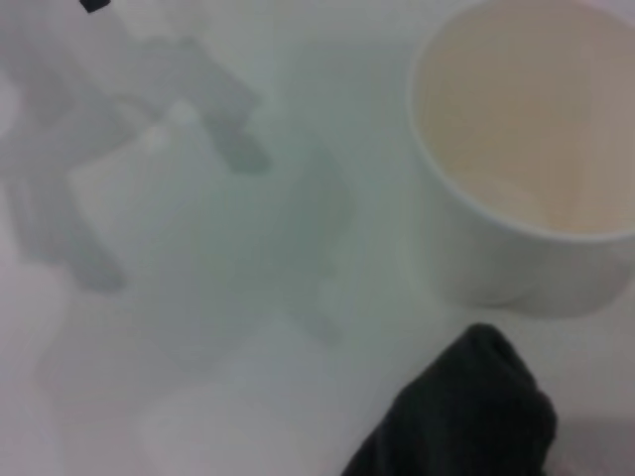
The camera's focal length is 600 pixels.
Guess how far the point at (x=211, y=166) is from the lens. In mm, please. 248 mm
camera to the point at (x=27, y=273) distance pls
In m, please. 0.228 m
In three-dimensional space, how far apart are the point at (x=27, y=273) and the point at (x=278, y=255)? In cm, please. 9.4 cm
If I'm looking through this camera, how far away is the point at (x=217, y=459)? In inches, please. 8.0 in
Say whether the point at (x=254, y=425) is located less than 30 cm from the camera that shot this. yep
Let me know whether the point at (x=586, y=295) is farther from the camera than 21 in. nope
